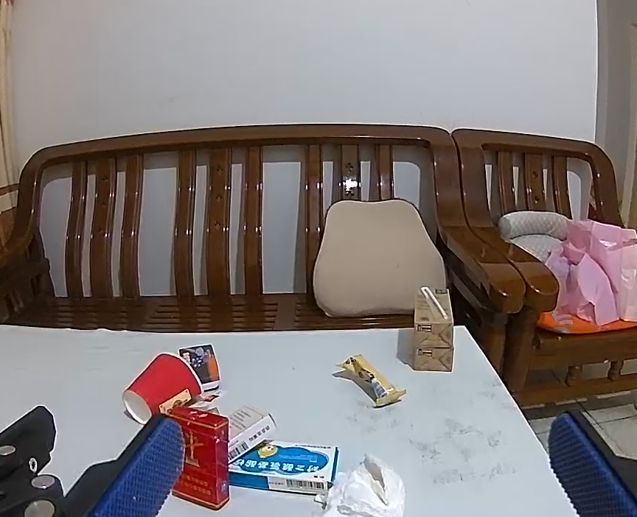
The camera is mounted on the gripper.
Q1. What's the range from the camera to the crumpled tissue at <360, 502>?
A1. approximately 0.36m

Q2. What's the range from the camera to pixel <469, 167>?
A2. approximately 1.51m

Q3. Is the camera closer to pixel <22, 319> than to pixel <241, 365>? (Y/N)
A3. N

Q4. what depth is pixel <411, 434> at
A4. approximately 0.48m

